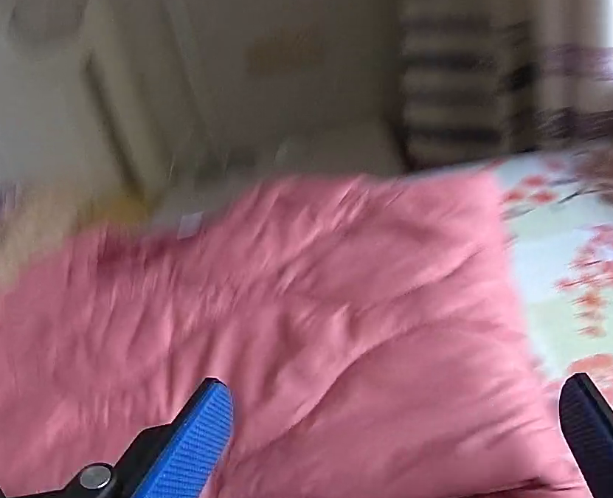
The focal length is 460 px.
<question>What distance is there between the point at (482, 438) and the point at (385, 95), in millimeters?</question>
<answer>1000</answer>
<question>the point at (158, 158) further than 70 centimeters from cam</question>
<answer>Yes.</answer>
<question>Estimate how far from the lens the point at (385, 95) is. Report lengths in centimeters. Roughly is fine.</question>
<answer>102</answer>
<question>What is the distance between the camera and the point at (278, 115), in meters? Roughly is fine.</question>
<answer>1.05</answer>
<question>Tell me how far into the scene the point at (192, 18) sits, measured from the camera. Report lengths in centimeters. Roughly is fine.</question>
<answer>94</answer>
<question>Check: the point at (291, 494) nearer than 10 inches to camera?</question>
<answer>Yes.</answer>
